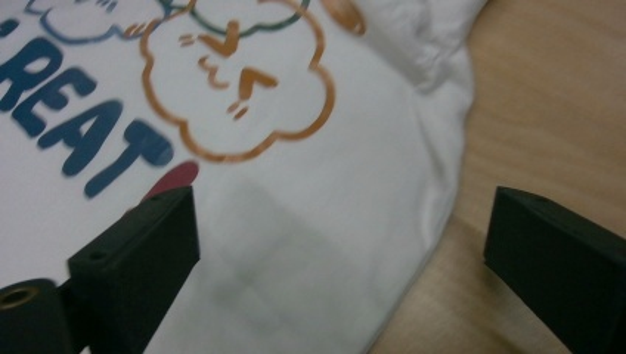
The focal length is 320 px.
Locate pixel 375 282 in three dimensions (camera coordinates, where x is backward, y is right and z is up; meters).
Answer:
(-0.104, 0.020, -0.034)

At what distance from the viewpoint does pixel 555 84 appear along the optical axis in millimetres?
129

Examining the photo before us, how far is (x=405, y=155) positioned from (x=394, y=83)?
0.115ft

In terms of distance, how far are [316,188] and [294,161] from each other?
14 mm

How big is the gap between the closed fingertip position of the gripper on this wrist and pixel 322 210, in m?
0.008

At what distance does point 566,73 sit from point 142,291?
168mm

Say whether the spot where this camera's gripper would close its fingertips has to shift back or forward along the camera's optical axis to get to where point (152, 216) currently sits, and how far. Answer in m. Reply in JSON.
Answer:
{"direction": "back", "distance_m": 0.040}

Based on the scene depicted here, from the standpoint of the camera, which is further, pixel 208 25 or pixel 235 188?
pixel 208 25

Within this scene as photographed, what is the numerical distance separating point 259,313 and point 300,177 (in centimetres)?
4.9

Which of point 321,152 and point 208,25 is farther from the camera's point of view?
point 208,25

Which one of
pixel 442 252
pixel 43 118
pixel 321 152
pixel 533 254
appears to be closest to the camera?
pixel 533 254

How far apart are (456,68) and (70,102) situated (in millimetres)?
176

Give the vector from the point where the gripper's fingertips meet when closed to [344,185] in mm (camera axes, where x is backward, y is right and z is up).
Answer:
(-7, 3, 3)

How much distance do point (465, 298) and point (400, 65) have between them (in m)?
0.10

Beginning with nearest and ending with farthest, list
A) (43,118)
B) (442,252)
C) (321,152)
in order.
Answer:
(442,252), (321,152), (43,118)

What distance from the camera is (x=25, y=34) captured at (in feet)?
0.57

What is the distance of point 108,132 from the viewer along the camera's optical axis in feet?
0.46

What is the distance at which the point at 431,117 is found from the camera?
0.420ft

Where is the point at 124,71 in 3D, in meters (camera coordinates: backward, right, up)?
(-0.155, -0.091, 0.051)

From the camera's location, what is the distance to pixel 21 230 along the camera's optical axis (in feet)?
0.41

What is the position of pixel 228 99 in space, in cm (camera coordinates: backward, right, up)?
(-14.1, -3.7, 3.4)

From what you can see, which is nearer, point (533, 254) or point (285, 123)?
point (533, 254)

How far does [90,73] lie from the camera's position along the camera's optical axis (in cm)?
15.7

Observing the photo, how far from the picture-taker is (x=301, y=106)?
0.446ft

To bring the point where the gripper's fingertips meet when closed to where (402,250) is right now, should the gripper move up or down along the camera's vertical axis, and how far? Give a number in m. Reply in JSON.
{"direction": "down", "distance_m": 0.018}

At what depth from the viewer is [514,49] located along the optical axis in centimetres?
13.9

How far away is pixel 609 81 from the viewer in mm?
127
